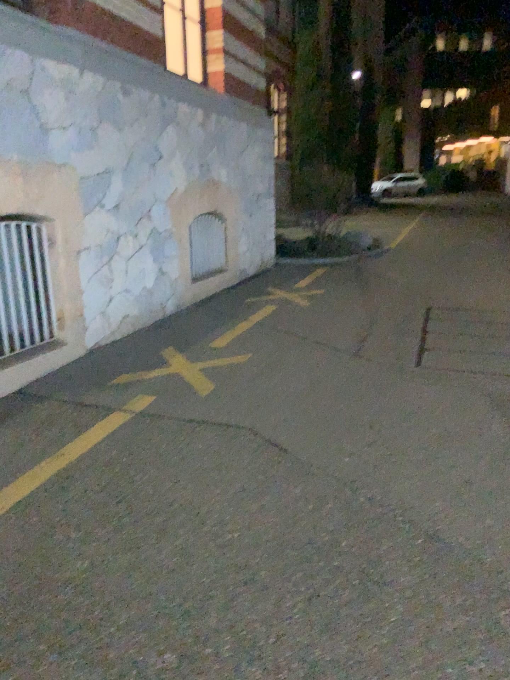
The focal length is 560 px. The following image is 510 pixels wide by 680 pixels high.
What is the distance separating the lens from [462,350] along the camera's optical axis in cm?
475

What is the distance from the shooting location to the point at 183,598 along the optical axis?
206 cm

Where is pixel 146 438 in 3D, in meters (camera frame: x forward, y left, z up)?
(3.33, 0.64, -0.63)

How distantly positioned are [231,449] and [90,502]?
86 cm

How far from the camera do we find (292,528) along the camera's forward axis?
2.48m

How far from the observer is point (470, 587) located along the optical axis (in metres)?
2.11

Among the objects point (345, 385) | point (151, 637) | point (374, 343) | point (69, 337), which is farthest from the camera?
point (374, 343)

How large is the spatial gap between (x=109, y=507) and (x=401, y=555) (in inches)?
52.3

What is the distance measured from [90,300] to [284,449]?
2.52 metres

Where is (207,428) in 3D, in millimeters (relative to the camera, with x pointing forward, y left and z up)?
(3477, 290, -591)

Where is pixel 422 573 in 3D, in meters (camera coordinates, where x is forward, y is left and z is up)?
(2.19, -0.66, -0.94)

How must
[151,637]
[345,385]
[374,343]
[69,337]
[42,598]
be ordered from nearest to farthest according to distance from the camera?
1. [151,637]
2. [42,598]
3. [345,385]
4. [69,337]
5. [374,343]

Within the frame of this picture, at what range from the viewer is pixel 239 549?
92.0 inches

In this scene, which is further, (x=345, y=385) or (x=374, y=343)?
(x=374, y=343)

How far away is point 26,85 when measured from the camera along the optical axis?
3.94m

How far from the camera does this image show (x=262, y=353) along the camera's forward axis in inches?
187

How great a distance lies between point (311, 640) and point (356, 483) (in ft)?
3.38

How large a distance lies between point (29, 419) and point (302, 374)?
6.49ft

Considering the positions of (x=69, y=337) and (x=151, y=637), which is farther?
(x=69, y=337)

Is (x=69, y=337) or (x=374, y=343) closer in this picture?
(x=69, y=337)

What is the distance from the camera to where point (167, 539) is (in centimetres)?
240

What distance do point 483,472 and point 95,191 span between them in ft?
12.1

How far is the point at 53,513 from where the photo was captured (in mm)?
2580
